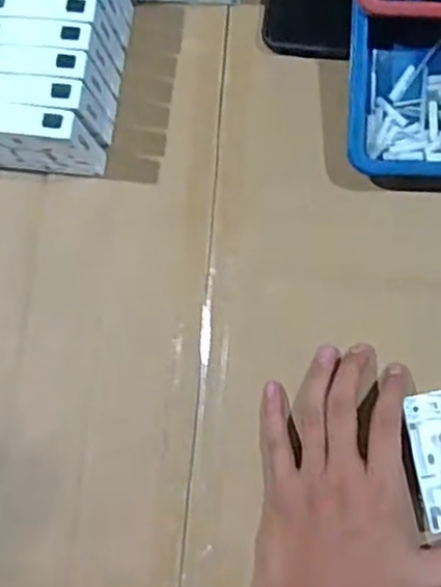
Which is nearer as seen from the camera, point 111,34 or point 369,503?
point 369,503

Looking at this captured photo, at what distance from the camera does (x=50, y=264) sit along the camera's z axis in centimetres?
55.7

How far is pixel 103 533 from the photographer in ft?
1.663

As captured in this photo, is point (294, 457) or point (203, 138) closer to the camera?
point (294, 457)

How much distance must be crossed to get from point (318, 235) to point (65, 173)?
0.652 feet

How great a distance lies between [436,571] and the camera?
461 millimetres

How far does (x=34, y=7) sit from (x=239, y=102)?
166mm

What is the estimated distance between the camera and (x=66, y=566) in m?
0.514

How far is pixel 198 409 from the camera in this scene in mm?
521

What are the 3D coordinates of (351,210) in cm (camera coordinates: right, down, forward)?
(9.8, -6.3, 51.9)

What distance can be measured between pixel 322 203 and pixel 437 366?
0.143 m

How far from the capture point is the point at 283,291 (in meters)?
0.523

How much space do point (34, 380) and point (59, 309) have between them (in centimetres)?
5.5

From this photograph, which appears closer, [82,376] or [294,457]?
[294,457]

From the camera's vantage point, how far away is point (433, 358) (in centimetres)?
50.1

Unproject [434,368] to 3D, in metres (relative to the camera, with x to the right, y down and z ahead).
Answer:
(0.151, 0.052, 0.500)

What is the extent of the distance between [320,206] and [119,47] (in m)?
0.201

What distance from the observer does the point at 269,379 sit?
1.693ft

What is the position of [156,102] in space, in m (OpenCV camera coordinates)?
(-0.051, -0.153, 0.551)

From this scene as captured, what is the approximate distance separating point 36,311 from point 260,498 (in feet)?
0.713

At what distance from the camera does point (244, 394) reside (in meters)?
0.518
